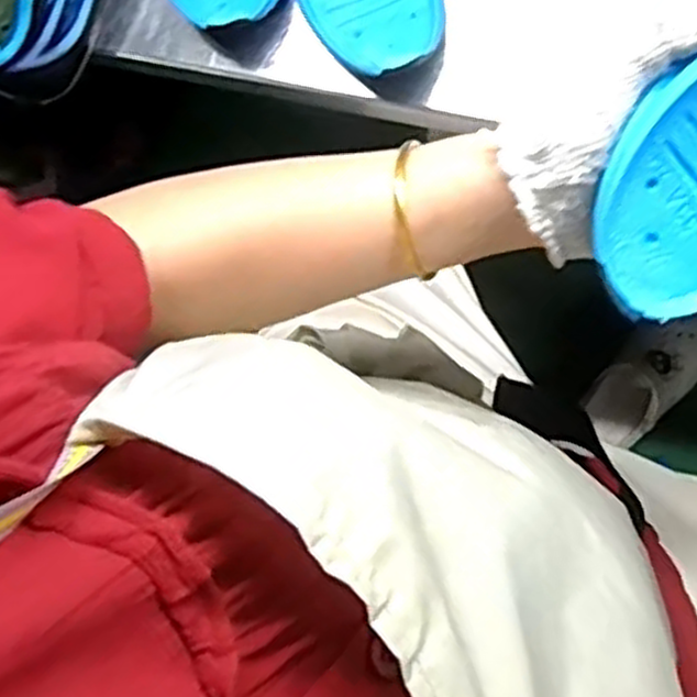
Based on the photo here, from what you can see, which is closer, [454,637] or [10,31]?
[454,637]

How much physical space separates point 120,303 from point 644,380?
92.8cm

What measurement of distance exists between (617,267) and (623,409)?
0.874m

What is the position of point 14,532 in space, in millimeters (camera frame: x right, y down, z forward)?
(-77, 42, 233)

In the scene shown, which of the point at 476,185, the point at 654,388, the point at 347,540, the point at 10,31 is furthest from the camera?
the point at 654,388

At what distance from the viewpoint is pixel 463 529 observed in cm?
25.4

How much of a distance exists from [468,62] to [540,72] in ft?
0.165

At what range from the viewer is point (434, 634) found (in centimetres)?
22.3

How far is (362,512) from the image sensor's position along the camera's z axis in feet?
0.761

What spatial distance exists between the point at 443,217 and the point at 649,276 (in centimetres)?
8.7

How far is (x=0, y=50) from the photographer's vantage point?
0.555 metres

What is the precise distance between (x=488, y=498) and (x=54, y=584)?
121mm

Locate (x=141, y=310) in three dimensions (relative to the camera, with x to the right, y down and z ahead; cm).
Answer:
(-7.7, -1.7, 35.1)

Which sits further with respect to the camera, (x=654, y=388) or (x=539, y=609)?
(x=654, y=388)

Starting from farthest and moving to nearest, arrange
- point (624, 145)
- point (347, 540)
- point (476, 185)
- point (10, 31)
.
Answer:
point (10, 31) → point (476, 185) → point (624, 145) → point (347, 540)

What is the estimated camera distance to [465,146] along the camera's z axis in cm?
34.2

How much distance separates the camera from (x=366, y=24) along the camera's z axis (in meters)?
0.546

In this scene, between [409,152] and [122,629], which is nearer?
[122,629]

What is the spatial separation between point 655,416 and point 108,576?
1.026 metres

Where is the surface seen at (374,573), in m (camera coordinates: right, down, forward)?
(0.008, 0.053, 0.222)

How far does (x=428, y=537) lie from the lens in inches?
9.53

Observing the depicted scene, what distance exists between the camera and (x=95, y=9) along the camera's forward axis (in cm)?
59.5

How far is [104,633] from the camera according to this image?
223mm
